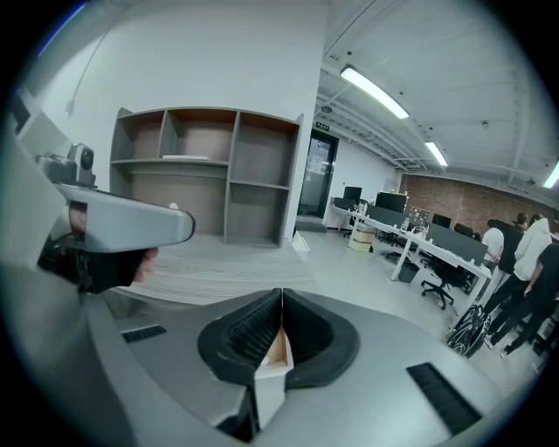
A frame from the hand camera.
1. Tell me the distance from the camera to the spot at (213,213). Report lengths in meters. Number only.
0.62
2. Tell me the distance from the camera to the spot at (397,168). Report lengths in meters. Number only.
3.75
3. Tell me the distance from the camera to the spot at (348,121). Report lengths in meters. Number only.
2.56
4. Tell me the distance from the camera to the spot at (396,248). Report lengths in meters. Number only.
3.24
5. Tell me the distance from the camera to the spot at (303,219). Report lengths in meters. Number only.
3.84
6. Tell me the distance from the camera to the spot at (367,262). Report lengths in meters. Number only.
2.27
